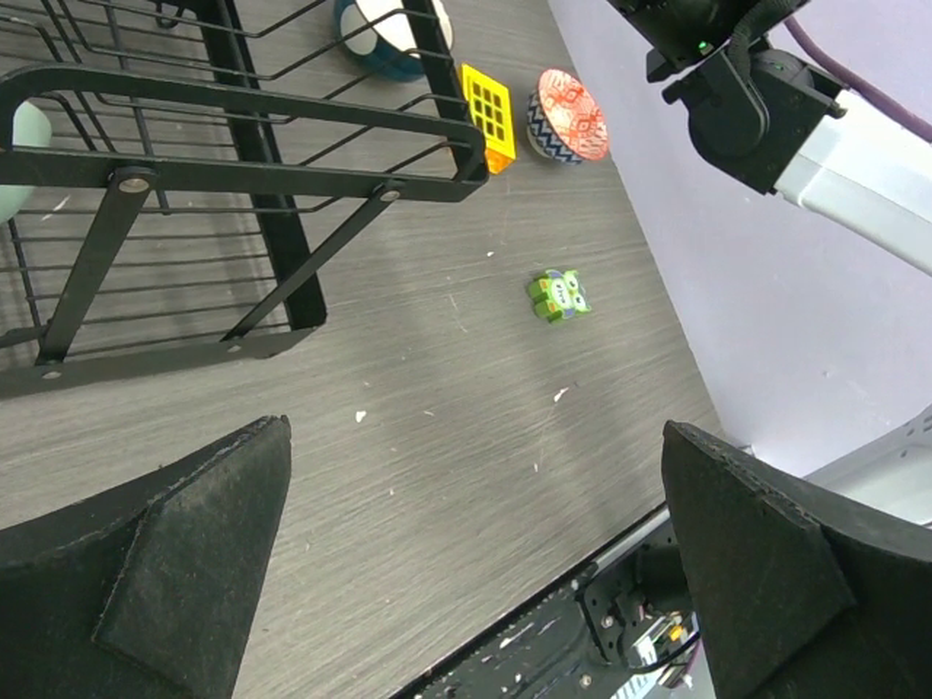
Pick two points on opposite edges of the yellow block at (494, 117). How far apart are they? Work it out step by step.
Physical size ≈ 11.0 cm
Opposite edges: (478, 70), (510, 164)
Apparent size = √((510 - 478)² + (164 - 70)²) = 99 px
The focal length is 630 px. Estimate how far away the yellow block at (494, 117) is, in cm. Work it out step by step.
Distance from the camera = focal length × physical size / apparent size = 630 × 11.0 / 99 = 70.0 cm
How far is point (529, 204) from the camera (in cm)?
70.8
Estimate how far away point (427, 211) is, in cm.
60.0
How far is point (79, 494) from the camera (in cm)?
35.2
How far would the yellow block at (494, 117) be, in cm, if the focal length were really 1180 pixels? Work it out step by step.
Distance from the camera = focal length × physical size / apparent size = 1180 × 11.0 / 99 = 131.1 cm
